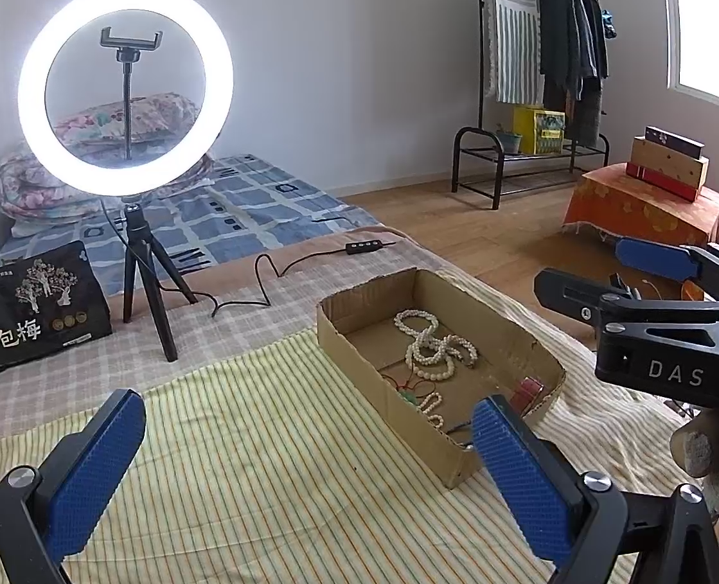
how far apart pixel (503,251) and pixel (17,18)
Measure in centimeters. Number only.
219.3
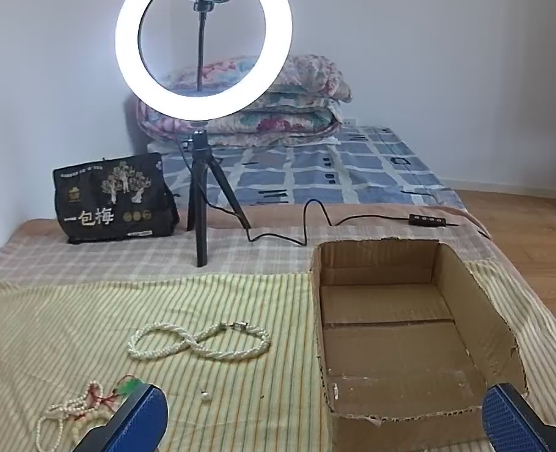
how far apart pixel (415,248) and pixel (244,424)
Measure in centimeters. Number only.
29.5
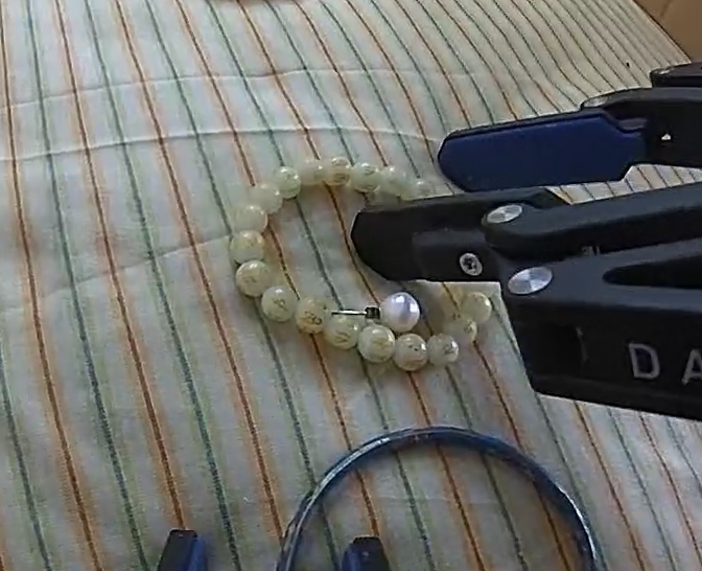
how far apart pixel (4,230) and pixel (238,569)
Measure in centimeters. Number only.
9.1
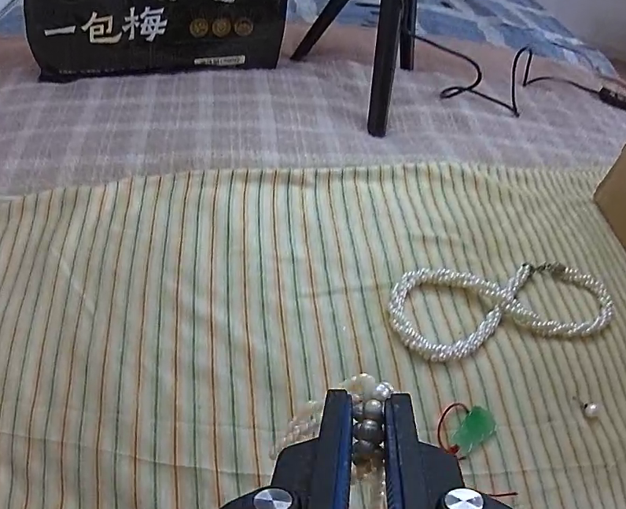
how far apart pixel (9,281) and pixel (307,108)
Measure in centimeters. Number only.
26.7
